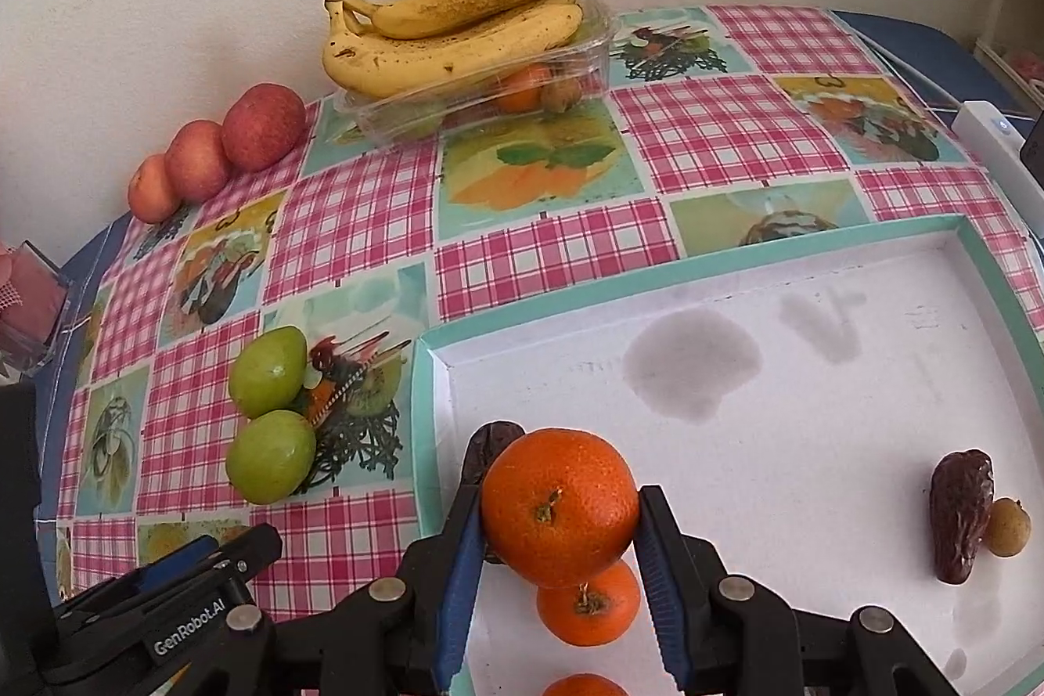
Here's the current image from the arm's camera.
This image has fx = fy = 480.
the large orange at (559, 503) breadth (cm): 3.5
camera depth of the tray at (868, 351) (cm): 18.9
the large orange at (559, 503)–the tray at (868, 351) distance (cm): 17.4
